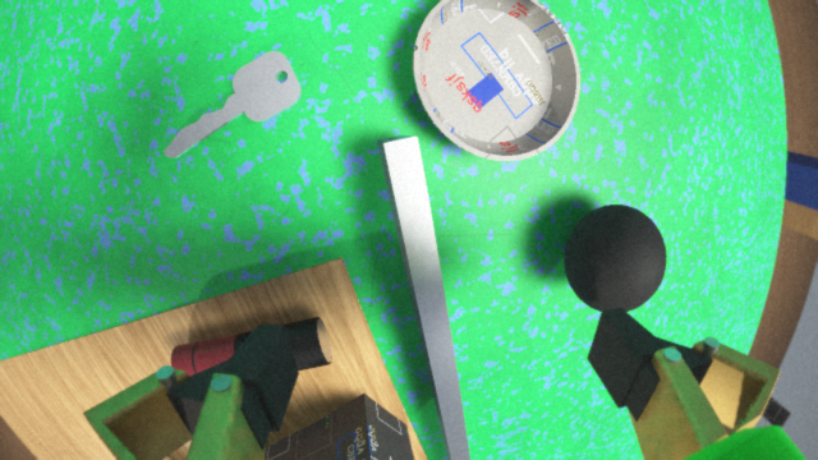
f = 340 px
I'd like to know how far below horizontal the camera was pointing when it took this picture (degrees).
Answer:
70
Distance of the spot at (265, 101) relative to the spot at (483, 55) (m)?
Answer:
0.074
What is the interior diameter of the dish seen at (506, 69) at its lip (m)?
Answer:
0.056
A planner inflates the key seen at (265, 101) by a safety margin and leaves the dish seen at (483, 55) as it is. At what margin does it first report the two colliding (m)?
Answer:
0.036
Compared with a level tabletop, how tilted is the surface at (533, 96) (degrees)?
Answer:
0
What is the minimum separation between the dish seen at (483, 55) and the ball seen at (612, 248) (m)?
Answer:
0.031
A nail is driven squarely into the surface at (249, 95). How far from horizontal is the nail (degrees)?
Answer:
90
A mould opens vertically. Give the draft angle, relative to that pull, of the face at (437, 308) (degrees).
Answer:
90
